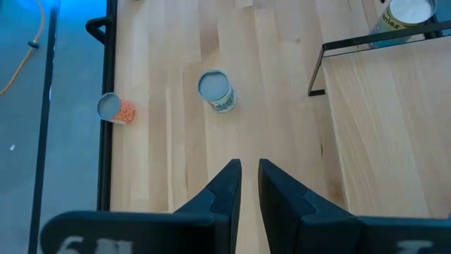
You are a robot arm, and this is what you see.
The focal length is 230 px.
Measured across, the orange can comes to 5.6 cm.
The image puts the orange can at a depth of 51.5 cm.
